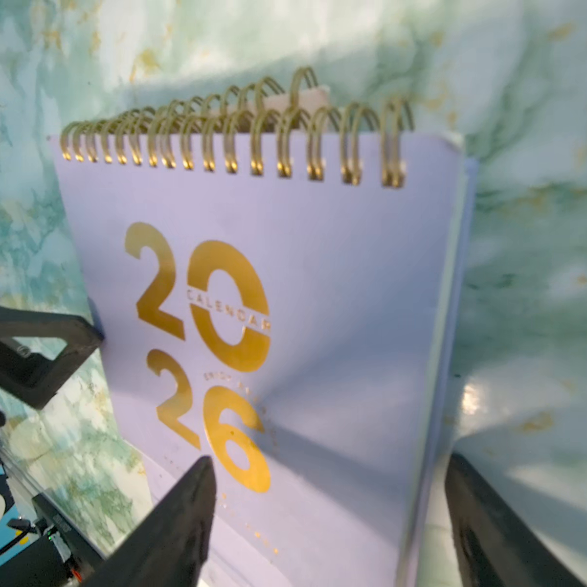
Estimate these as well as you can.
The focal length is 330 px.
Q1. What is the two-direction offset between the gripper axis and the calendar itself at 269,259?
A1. 0.6 inches to the left, 2.2 inches up.

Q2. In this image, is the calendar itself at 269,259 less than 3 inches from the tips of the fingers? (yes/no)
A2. Yes.

